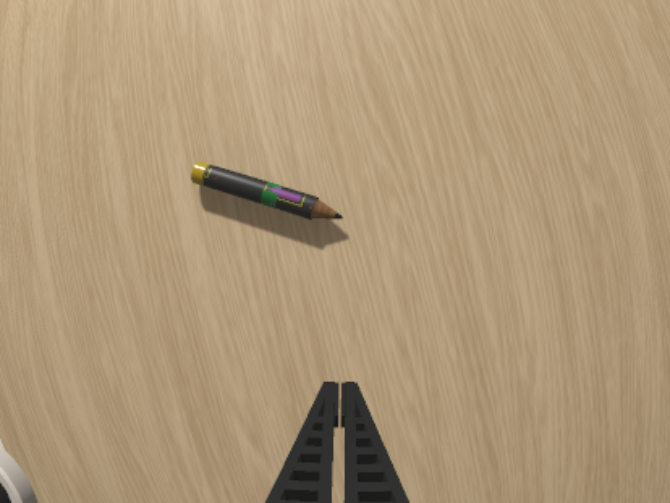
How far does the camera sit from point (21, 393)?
0.797ft

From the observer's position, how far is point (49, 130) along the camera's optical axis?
24.0 centimetres

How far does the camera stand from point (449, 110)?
0.222 metres

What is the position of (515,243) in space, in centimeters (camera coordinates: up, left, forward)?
(0.5, -10.1, 22.0)

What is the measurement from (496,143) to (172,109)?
19.2 centimetres

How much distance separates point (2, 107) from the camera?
24.4 cm

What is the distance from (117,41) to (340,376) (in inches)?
10.36

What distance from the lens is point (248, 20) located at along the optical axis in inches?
9.04

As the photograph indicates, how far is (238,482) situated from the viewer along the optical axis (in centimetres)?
23.1

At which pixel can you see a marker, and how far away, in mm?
[261,191], 216 mm

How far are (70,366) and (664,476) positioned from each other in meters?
0.436

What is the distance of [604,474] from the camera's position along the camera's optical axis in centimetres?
21.4

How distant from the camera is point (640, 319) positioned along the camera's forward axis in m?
0.213

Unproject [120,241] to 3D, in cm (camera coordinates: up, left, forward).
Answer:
(0.7, 13.2, 23.5)

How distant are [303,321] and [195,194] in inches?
3.76
